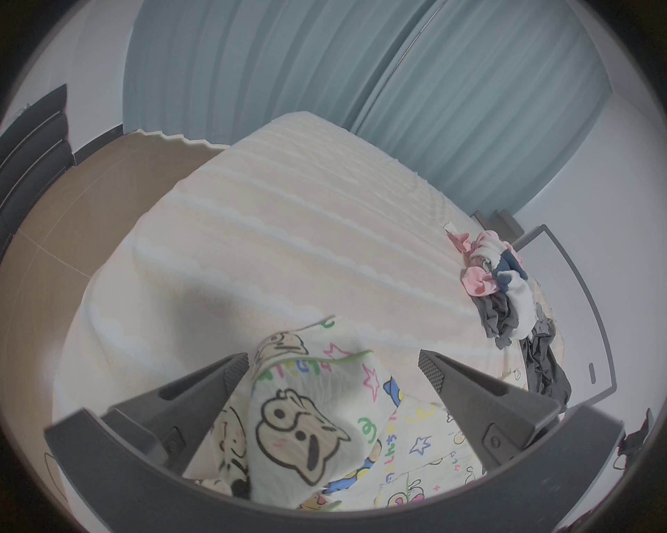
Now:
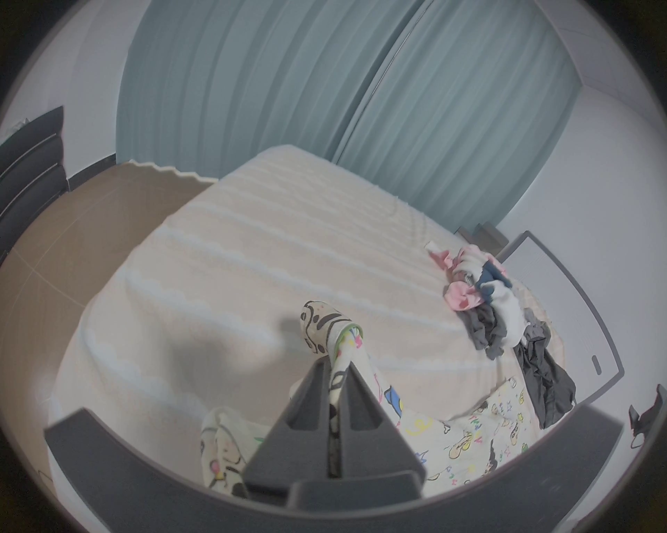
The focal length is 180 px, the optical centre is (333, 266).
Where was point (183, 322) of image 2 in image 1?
[197, 293]
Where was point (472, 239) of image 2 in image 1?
[487, 225]
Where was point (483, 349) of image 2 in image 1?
[493, 337]
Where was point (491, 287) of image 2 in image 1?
[508, 277]
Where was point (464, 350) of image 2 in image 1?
[476, 336]
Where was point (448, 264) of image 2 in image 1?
[466, 248]
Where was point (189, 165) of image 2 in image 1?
[199, 133]
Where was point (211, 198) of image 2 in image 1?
[225, 162]
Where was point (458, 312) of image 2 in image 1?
[473, 298]
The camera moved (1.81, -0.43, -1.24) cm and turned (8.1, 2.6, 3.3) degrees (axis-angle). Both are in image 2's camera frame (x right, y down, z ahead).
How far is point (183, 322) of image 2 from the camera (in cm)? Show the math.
Same point in image 1: (197, 293)
Lens distortion: too large to triangulate
Estimated depth ≈ 12.5 cm
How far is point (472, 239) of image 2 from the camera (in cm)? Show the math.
Same point in image 1: (487, 225)
Lens distortion: too large to triangulate
Estimated depth ≈ 140.9 cm
